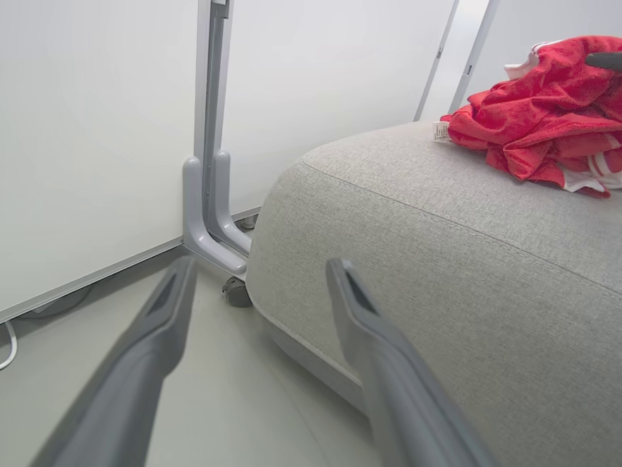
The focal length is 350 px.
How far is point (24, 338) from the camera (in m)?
0.541
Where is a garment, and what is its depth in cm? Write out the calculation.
Pixel: (571, 122)
Opposite edges: (554, 42), (567, 189)
Apparent size = √((567 - 554)² + (189 - 42)²) = 148 px
Actual size ≈ 14.7 cm
Depth = focal length × actual size / apparent size = 350 × 14.7 / 148 = 34.8 cm
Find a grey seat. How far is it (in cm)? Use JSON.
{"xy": [546, 286], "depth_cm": 27.0}
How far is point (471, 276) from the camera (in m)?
0.299
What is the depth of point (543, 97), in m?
0.327
